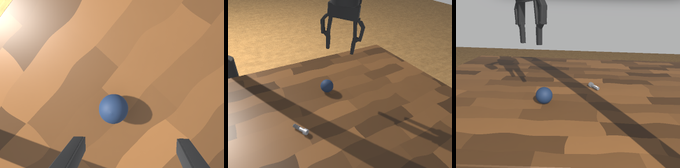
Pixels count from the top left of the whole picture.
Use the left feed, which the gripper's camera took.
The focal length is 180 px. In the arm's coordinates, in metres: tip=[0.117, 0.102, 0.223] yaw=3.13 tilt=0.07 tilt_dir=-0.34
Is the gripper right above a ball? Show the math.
Ball: at (113, 109)
Going straight down, the gripper lands at: (137, 96)
Error right in the picture ≈ -0.031 m
Error up in the picture ≈ -0.008 m
Picture right, in the arm's axes = (cos(yaw), sin(yaw)) = (cos(3.13), sin(3.13)) = (-1.000, 0.012)
Picture up, in the arm's axes = (-sin(yaw), cos(yaw)) = (-0.012, -1.000)
Move = error right · picture right + error up · picture up = -0.031 · (-1.000, 0.012) + (-0.008) · (-0.012, -1.000) = (0.031, 0.008) m
Target = tip + move = (0.117, 0.102) + (0.031, 0.008) = (0.148, 0.110) m
Length of the move = √(0.031² + 0.008²) = 0.032 m
Lined up (within 0.02 m)? 0.032 ≥ 0.02, so no
